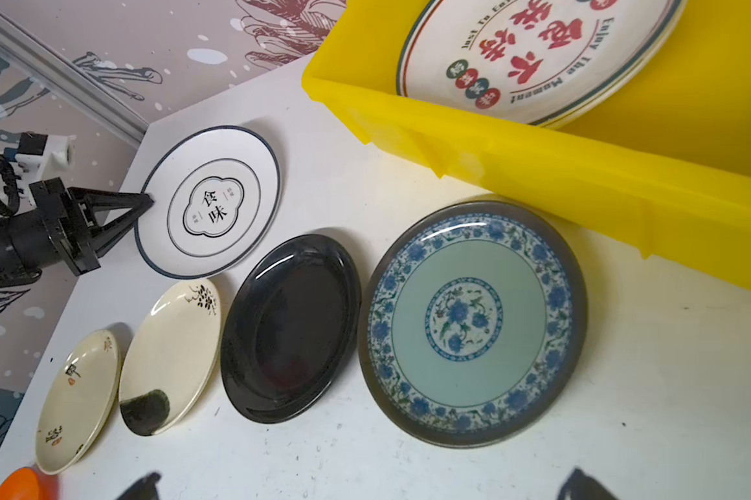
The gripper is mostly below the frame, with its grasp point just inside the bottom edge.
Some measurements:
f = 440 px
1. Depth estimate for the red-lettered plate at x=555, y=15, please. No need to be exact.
312 mm
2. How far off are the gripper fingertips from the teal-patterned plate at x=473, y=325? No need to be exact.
200 mm
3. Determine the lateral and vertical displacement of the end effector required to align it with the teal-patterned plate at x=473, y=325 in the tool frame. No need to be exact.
72 mm to the right / 80 mm down
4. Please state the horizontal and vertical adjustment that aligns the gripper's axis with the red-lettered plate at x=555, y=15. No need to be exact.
140 mm to the right / 87 mm up
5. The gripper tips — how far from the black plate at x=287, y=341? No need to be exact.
284 mm
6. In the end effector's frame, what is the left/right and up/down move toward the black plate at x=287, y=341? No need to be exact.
63 mm to the left / 144 mm down
